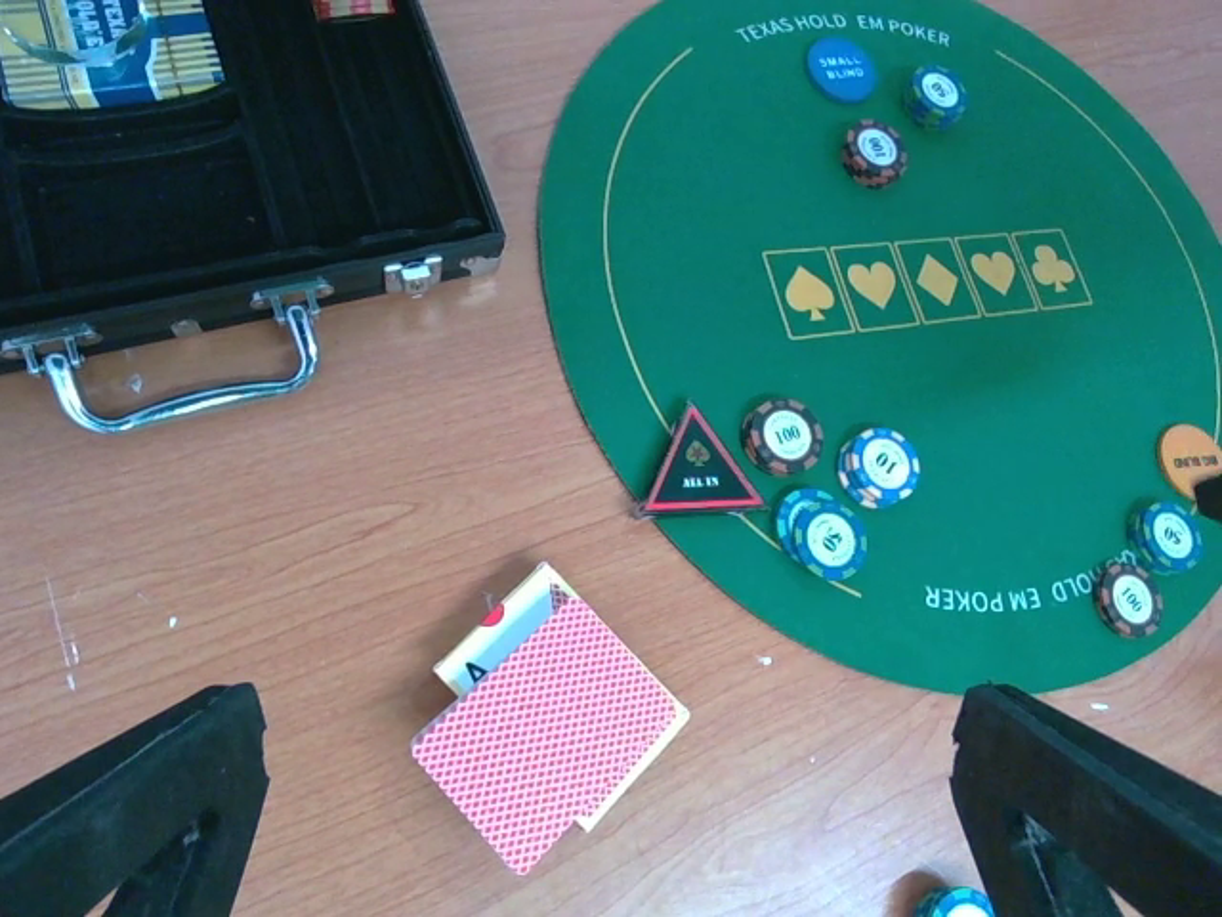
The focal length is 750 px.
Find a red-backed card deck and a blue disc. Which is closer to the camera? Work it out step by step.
Red-backed card deck: pixel (531, 753), depth ~ 29.4 cm
Blue disc: pixel (842, 71), depth ~ 47.8 cm
Compare the depths: 29.4 < 47.8
Closer to the camera: red-backed card deck
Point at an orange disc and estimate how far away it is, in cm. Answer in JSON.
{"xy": [1190, 457], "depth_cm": 45.4}
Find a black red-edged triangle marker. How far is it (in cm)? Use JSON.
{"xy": [701, 478], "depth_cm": 36.5}
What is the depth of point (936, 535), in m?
0.399
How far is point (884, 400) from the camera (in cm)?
41.6
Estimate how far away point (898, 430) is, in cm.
41.3
